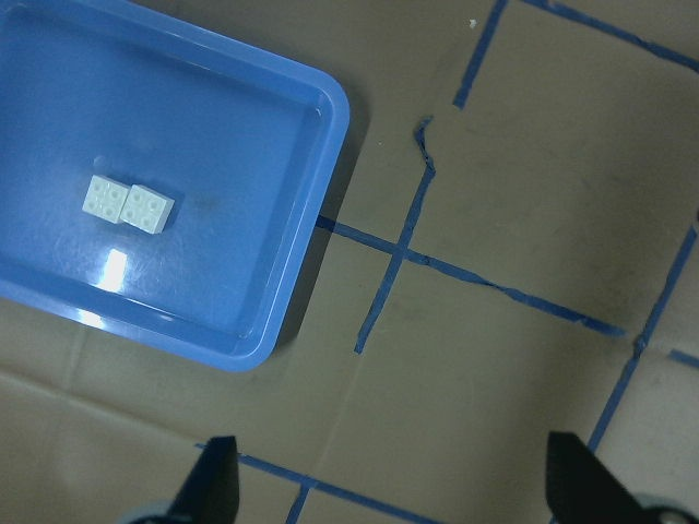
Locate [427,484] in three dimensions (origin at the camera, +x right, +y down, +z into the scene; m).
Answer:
(0.072, 0.211, 0.482)

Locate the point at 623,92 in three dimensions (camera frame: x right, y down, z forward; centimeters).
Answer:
(23.0, -14.4, 42.9)

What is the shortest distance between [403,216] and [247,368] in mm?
190

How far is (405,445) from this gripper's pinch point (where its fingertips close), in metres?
0.340

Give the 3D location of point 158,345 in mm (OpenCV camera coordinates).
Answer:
(-167, 73, 441)

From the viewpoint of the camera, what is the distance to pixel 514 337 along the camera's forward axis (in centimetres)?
46.1

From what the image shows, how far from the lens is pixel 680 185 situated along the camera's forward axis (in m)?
0.439

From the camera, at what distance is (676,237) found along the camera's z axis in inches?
17.51

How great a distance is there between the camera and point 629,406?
46.7cm

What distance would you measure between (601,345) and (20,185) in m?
0.542

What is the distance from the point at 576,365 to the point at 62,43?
534 mm

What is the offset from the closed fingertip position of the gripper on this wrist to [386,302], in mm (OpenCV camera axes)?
(19, -21, 298)

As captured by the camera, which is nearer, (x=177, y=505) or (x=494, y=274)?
(x=177, y=505)

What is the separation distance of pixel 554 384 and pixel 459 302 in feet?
0.385

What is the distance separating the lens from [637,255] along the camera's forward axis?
44.8 centimetres

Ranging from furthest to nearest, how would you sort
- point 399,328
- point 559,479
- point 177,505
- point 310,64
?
point 399,328
point 310,64
point 559,479
point 177,505

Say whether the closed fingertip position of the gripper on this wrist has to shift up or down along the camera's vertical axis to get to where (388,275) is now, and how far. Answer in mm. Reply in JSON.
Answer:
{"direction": "up", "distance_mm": 45}

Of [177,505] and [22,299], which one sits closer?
[177,505]

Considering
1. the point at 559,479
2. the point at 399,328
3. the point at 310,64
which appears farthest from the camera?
the point at 399,328

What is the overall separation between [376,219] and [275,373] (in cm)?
17.0

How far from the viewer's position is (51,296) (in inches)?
17.24

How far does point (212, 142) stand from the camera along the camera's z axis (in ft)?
1.454

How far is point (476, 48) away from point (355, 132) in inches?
4.83

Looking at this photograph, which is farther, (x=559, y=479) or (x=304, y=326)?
(x=304, y=326)

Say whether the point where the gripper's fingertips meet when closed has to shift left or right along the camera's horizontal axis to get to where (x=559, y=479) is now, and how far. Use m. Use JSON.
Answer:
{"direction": "right", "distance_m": 0.044}

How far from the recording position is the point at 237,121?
44.0cm

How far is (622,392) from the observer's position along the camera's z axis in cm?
46.5
